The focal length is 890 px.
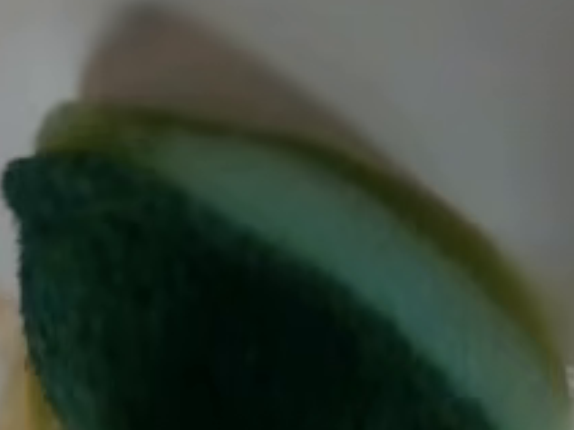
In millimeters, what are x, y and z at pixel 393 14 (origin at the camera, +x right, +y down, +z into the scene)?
(9, -18, 79)

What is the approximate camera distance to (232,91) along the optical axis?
0.266ft

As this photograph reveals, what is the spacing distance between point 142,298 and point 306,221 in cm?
1.7

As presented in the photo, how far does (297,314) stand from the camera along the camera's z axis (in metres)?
0.083

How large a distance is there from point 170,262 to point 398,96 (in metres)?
0.026

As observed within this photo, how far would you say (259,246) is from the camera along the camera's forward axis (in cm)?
8.0

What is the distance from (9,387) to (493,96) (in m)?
0.058

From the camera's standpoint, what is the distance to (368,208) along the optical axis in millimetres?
86

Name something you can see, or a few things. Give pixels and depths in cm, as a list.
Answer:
- sponge [265, 341]: 8.1 cm

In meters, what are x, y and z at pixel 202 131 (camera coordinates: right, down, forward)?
(-0.008, -0.008, 0.082)

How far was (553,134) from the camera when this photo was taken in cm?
8.5

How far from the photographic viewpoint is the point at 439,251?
9.0 centimetres

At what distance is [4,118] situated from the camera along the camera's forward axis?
0.265 feet

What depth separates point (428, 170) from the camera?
0.086 m
